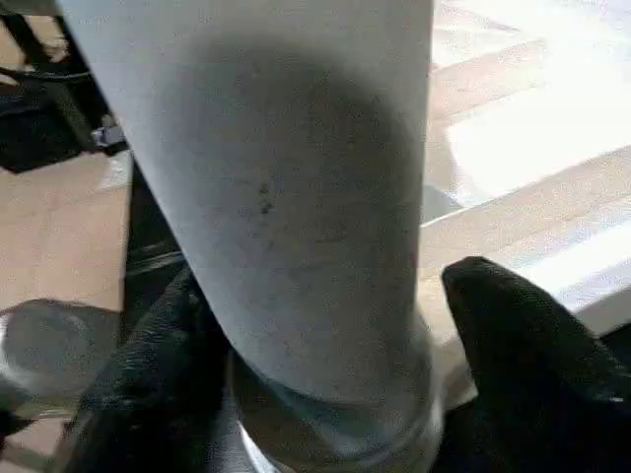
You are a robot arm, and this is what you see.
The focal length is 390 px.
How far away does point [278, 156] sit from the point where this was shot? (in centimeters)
5.0
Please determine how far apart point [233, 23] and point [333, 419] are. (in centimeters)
8.1
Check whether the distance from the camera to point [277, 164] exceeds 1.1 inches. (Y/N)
Y.
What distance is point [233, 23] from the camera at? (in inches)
1.6
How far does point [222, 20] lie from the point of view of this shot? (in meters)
0.042
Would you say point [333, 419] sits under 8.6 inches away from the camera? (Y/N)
Y.
